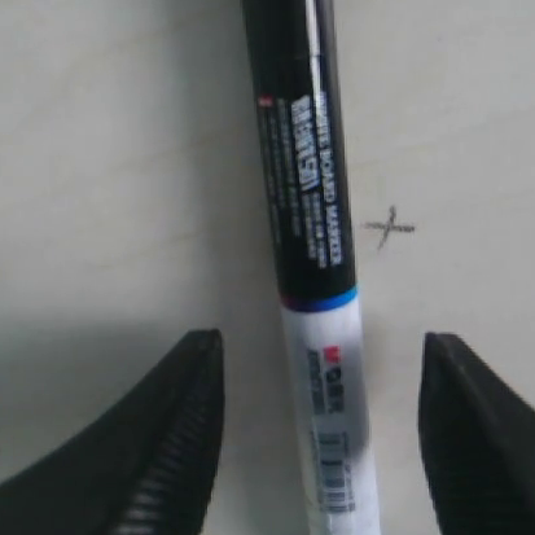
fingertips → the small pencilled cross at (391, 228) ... 31 millimeters
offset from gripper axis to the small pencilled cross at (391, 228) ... 12 millimeters right; 25 millimeters up
